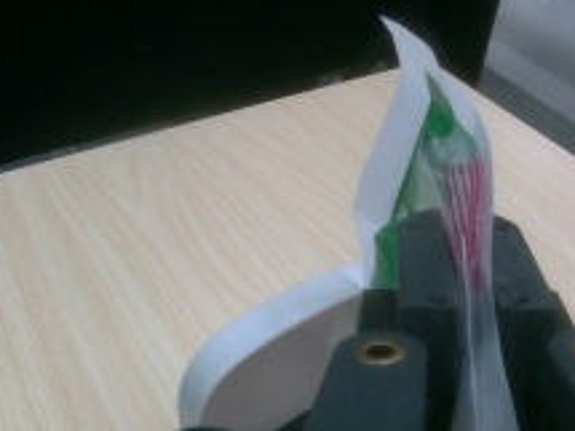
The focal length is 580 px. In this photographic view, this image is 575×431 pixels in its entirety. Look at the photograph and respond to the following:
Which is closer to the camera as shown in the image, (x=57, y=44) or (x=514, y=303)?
(x=514, y=303)

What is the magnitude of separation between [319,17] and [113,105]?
34.7 centimetres

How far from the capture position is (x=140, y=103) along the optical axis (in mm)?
830

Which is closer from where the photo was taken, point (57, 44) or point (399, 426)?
point (399, 426)

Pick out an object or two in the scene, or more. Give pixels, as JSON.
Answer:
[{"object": "thin bag", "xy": [429, 143]}]

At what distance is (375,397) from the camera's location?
2.51 inches

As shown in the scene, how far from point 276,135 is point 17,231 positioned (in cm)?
21.0

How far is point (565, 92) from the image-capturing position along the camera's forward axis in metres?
1.912

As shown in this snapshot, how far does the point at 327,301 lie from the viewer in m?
0.154

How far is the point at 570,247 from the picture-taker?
1.367ft

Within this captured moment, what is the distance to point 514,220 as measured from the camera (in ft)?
1.443

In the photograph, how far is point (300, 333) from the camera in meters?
0.152

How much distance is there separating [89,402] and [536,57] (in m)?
2.184

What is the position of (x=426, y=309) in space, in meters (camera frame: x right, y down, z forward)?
(0.020, 0.013, 0.080)

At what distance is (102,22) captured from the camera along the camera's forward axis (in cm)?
74.2

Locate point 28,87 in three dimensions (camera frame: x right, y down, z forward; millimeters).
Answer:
(-294, -149, 739)

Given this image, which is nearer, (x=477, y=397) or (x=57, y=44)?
(x=477, y=397)

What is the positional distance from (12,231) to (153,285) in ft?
0.370
